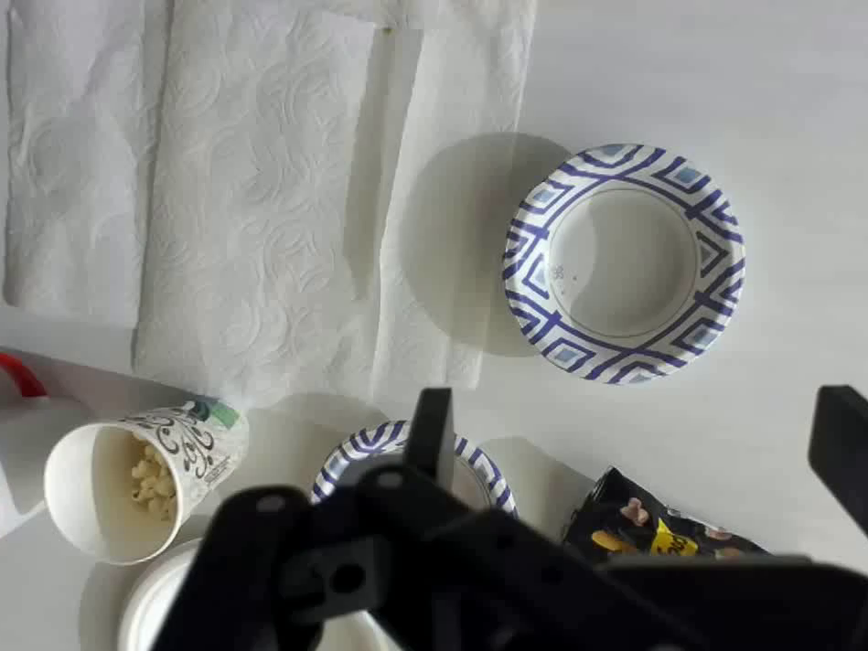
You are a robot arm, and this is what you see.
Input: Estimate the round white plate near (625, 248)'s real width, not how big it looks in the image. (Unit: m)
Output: 0.148
